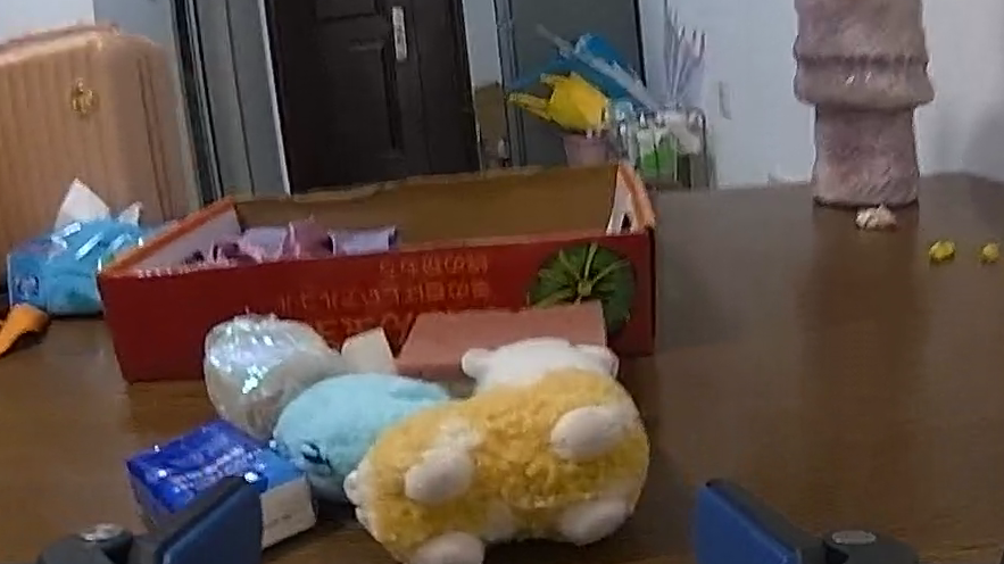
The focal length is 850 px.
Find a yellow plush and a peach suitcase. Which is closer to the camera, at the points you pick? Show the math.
Yellow plush: at (545, 454), depth ≈ 27.3 cm
Peach suitcase: at (46, 109), depth ≈ 71.1 cm
Compare the depths: 27.3 < 71.1
Closer to the camera: yellow plush
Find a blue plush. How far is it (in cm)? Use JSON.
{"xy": [337, 417], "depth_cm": 33.1}
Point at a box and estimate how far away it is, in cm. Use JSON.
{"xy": [172, 474], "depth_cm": 32.0}
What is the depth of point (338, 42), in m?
4.790
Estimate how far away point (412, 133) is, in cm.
494.4
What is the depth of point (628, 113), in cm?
244.7
